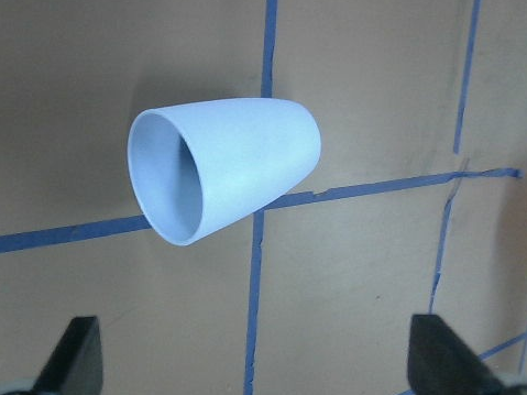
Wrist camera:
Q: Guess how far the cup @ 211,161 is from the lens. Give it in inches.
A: 10.5 in
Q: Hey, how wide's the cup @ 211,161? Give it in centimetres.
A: 7.0 cm
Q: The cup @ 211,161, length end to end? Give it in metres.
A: 0.120 m
